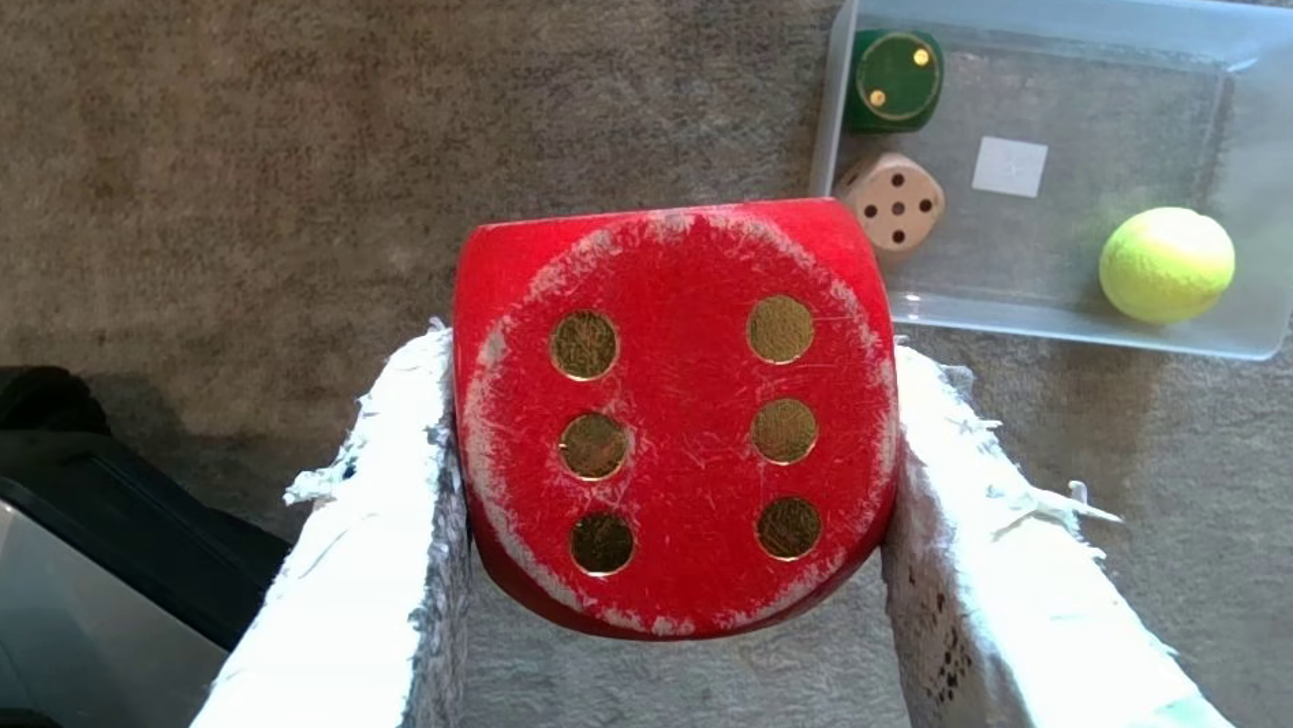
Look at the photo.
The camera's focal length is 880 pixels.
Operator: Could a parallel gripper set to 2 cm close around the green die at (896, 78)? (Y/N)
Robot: N
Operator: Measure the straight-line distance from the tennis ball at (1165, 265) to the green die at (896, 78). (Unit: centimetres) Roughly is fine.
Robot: roughly 19 cm
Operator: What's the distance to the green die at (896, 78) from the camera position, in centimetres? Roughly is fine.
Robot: roughly 47 cm
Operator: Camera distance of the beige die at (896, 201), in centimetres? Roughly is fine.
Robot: roughly 49 cm
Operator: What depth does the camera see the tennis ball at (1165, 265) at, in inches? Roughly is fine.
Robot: roughly 19 in
